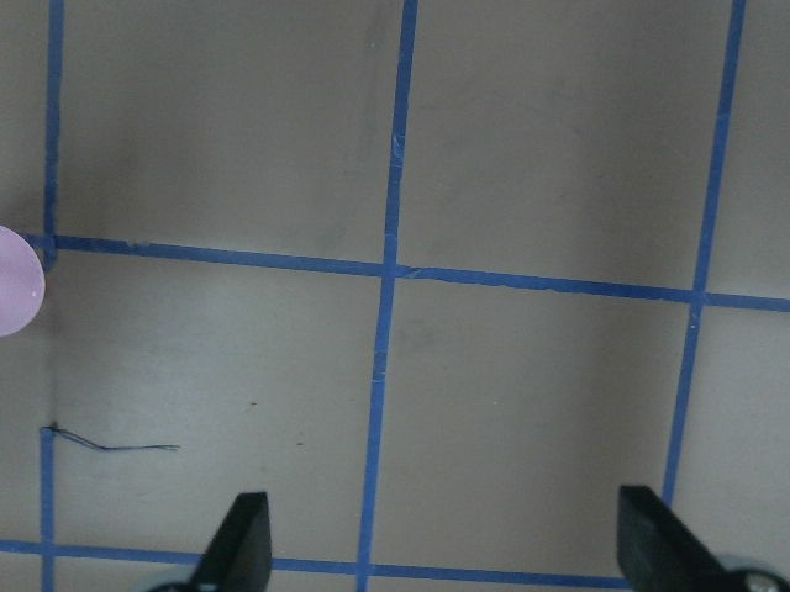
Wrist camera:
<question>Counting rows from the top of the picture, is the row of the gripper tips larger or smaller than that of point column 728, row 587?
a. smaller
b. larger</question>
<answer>a</answer>
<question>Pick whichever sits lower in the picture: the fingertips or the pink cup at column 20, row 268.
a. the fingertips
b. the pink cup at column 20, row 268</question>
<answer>a</answer>
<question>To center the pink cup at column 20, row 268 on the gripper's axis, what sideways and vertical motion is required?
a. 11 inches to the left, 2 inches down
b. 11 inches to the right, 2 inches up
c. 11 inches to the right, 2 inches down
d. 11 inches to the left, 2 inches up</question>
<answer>d</answer>
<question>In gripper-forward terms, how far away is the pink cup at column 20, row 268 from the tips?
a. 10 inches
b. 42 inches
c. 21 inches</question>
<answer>a</answer>
